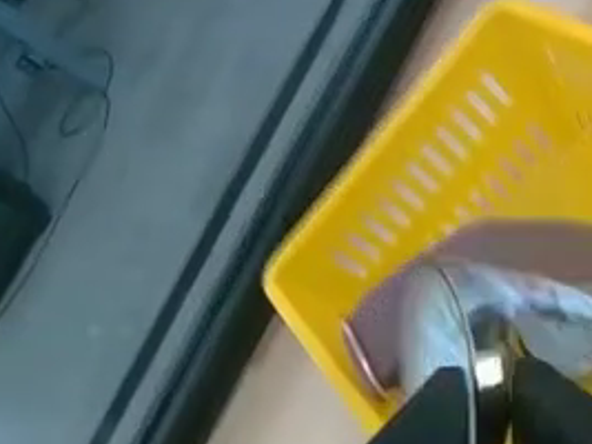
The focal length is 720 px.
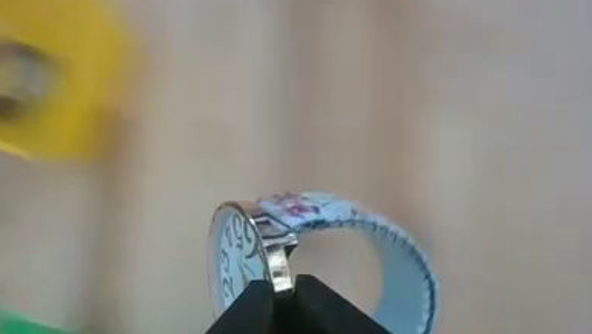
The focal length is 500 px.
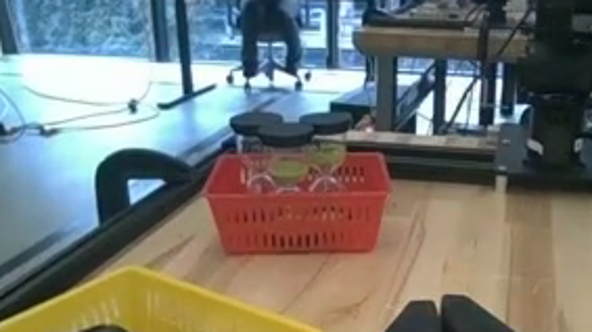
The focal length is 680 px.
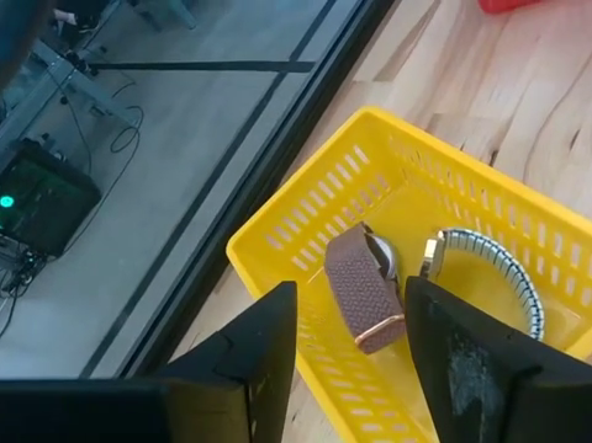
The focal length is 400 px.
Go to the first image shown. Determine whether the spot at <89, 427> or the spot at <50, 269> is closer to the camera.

The spot at <89, 427>

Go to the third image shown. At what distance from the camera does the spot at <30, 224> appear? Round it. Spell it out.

Ten feet

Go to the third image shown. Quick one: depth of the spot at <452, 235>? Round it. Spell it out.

Two feet

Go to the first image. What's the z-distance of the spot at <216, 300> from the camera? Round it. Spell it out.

One foot

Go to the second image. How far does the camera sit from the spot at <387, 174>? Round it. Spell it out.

One foot

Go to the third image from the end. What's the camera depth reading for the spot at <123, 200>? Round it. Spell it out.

One foot

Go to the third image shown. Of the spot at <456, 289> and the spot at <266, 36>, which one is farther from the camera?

The spot at <266, 36>

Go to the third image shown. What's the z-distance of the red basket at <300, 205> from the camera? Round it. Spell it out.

Two feet

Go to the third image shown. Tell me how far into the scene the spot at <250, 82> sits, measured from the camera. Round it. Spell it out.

Seventeen feet

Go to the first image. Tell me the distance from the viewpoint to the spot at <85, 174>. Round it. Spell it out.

Nine feet

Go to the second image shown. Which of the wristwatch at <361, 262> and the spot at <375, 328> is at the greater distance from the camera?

The wristwatch at <361, 262>

